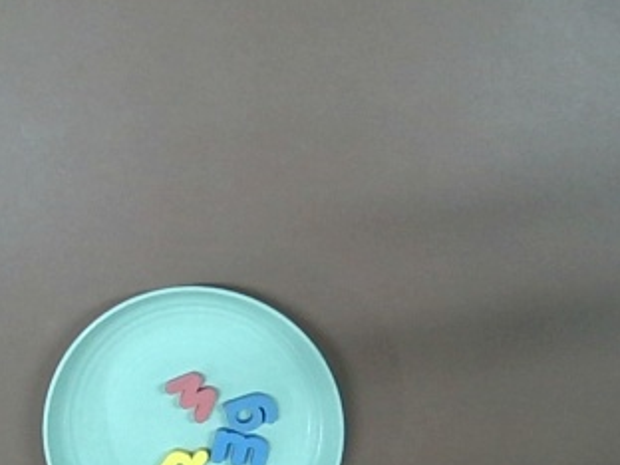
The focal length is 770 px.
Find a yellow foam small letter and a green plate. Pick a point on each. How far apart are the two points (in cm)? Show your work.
Yellow foam small letter: pixel (189, 464), depth ≈ 53.1 cm
Green plate: pixel (116, 424), depth ≈ 53.2 cm
Offset in the image plane ≈ 5.8 cm
Depth offset = 53.2 - 53.1 = 0.1 cm
Total distance = √(offset in the image plane² + depth offset²) = √(5.8² + 0.1²) = 5.8 cm
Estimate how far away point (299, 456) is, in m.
0.53
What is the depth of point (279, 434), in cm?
53.2
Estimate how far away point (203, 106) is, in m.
0.50
